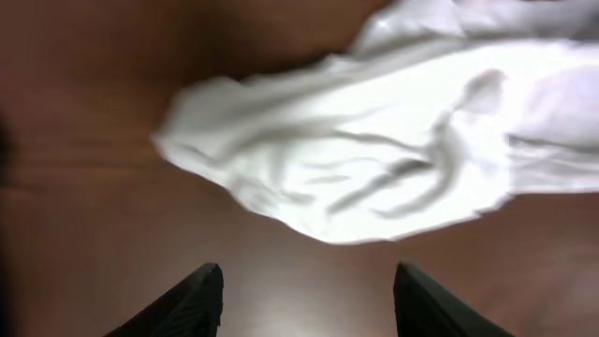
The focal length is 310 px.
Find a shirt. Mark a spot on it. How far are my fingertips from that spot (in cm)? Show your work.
Where the fingertips would meet: at (298, 276), depth ≈ 9.5 cm
Shirt: at (375, 140), depth ≈ 26.6 cm
Ahead = object depth - fingertip depth = 26.6 - 9.5 = 17.1 cm
Right of the fingertips ≈ 6.6 cm
Down from the fingertips ≈ -5.9 cm
Total distance = √(ahead² + right² + down²) = √(17.1² + 6.6² + (-5.9)²) = 19.3 cm
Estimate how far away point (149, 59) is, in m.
0.240
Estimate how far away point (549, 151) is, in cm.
28.4
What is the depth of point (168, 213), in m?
0.236
